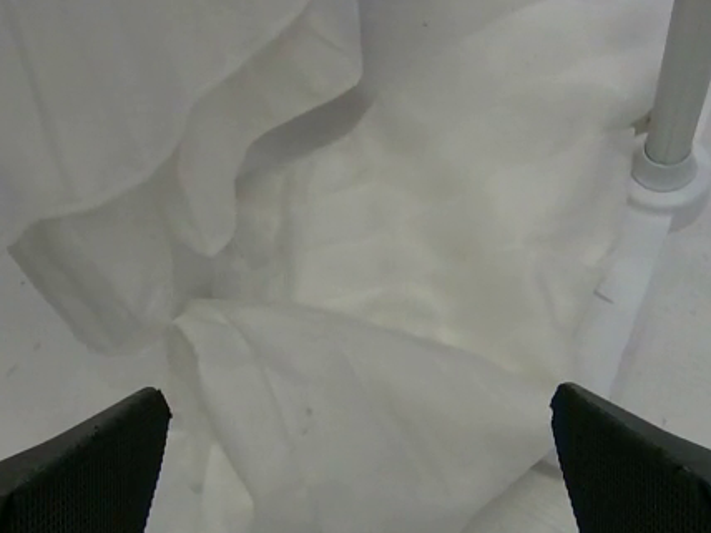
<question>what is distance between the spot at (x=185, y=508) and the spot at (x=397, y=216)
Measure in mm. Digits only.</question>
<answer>220</answer>
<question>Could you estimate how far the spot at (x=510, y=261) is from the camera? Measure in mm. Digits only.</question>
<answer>354</answer>
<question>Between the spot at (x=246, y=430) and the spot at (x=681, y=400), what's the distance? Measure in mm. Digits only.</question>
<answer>232</answer>
